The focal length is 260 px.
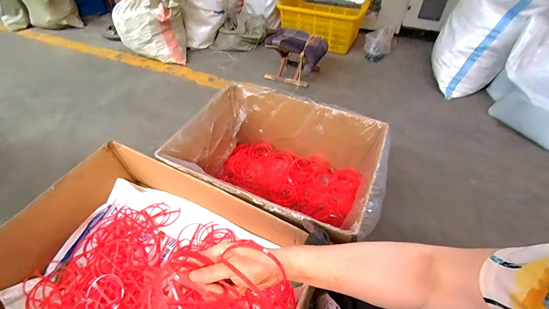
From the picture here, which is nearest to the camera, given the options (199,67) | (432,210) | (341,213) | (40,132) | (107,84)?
(341,213)

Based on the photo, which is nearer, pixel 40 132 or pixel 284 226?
pixel 284 226

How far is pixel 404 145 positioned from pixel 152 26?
1.596m

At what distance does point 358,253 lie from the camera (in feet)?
1.147

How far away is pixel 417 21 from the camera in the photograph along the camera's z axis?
1.846 metres

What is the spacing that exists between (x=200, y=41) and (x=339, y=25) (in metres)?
0.968

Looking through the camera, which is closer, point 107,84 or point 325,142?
point 325,142

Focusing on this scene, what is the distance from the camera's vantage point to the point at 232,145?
3.346 ft

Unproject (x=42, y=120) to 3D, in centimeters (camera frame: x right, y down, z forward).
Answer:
(-116.2, -16.8, 128.7)

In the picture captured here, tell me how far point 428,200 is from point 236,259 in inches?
38.08

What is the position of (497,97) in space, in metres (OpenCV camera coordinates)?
(1.222, -0.313, 1.405)

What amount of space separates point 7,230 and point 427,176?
139.3cm

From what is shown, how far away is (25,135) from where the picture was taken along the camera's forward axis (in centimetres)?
123.3

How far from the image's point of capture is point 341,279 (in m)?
0.338

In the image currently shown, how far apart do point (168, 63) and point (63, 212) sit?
1.251 metres

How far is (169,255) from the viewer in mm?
695

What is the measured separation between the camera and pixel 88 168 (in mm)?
722

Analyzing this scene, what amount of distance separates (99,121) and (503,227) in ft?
5.961

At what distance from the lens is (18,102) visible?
1.356 metres

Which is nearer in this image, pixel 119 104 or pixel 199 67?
pixel 119 104

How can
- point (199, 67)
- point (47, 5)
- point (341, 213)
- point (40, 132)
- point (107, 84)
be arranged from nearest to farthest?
point (341, 213) → point (40, 132) → point (107, 84) → point (199, 67) → point (47, 5)

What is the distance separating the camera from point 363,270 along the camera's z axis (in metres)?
0.335

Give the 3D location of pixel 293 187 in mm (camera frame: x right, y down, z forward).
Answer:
(69, 120, 936)
